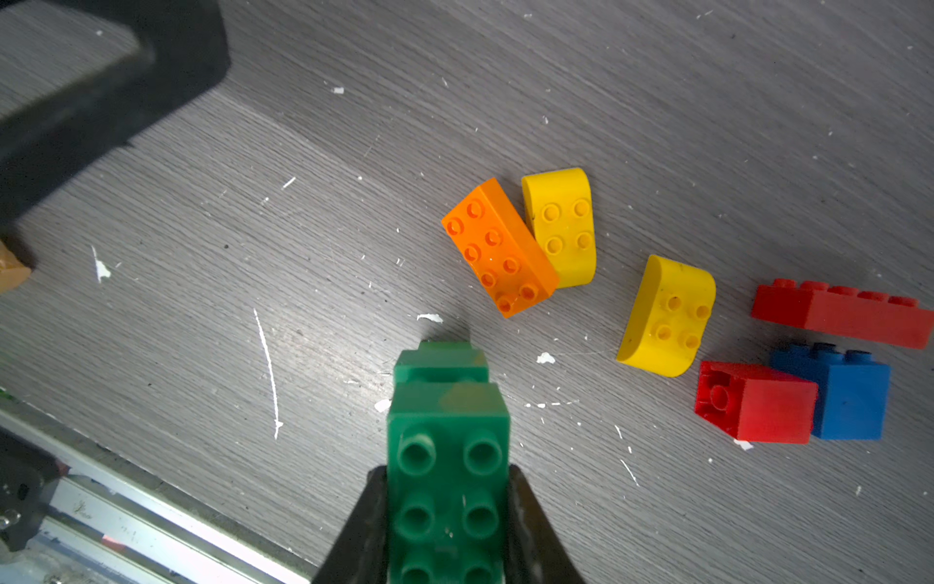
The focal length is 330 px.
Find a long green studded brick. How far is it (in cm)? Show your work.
Pixel: (449, 418)
Edges: (388, 463), (507, 464)
Apparent span = √((507 − 388)² + (464 − 463)²) = 119 px
Real span ≈ 2.9 cm
Depth = focal length × real span ÷ apparent span = 330 × 2.9 ÷ 119 = 8.0 cm
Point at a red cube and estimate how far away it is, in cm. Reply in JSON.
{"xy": [757, 402], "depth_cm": 17.1}
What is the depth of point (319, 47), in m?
0.186
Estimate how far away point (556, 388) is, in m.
0.204
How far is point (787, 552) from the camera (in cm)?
21.3
